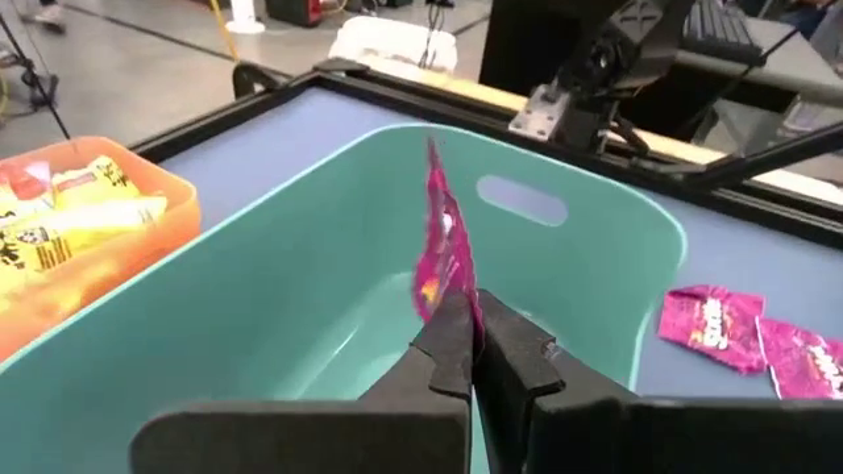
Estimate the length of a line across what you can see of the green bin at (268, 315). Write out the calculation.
True span ≈ 27.3 cm
Opposite edges: (41, 337), (680, 228)
Span in the image = √((680 − 41)² + (337 − 228)²) = 648 px
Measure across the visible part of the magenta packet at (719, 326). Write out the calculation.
True span ≈ 7.3 cm
Opposite edges: (662, 313), (758, 336)
Span in the image = √((758 − 662)² + (336 − 313)²) = 99 px
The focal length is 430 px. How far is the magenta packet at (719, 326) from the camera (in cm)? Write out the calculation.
Distance from the camera = focal length × true span / span in the image = 430 × 7.3 / 99 = 31.7 cm
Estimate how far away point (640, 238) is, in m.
0.239
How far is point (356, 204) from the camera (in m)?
0.271
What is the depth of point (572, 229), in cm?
26.7
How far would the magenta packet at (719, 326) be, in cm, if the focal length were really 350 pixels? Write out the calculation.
Distance from the camera = focal length × true span / span in the image = 350 × 7.3 / 99 = 25.8 cm
